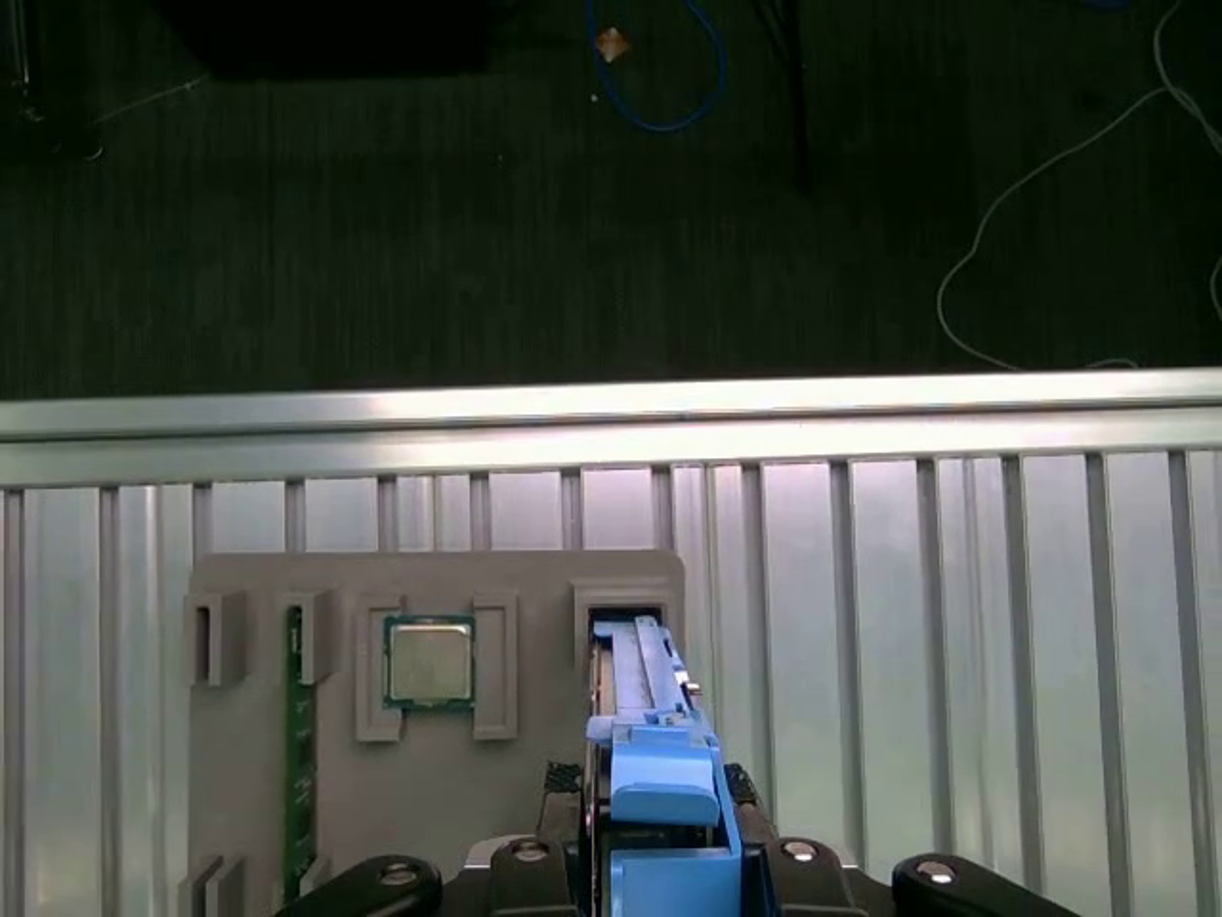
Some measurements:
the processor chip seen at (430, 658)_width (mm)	34
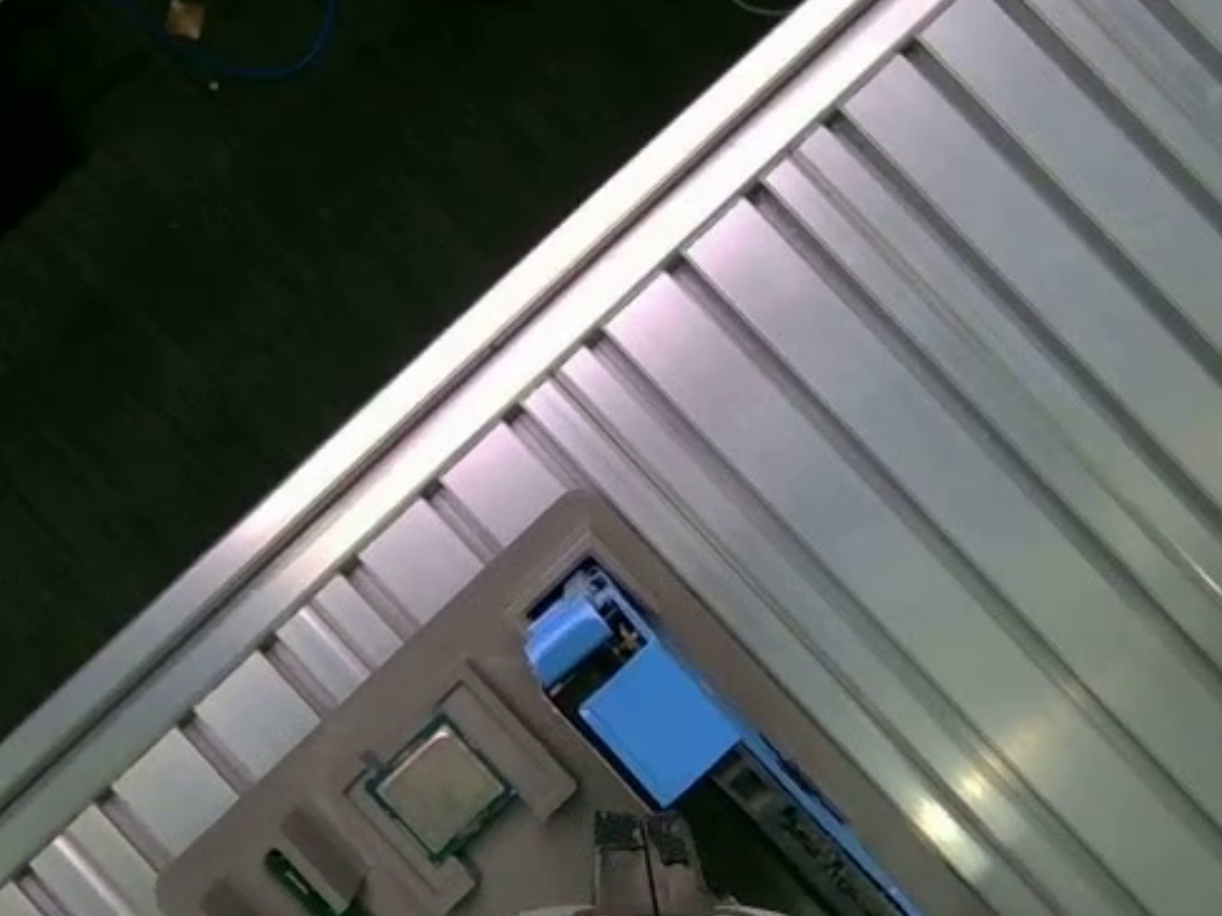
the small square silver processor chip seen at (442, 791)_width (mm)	35
